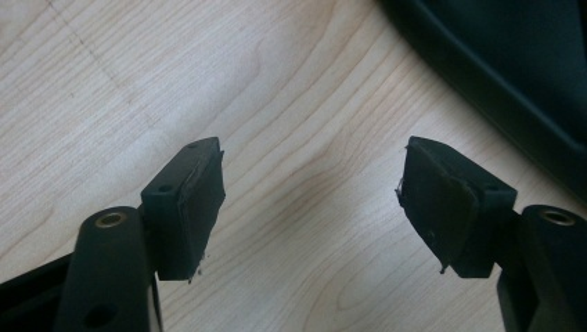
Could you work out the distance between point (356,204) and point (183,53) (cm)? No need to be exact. 12
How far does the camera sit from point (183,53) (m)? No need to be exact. 0.16
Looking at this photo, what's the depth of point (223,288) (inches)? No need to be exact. 6
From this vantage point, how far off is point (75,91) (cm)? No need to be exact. 16
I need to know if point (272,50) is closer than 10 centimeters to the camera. No.
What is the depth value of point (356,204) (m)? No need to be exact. 0.15
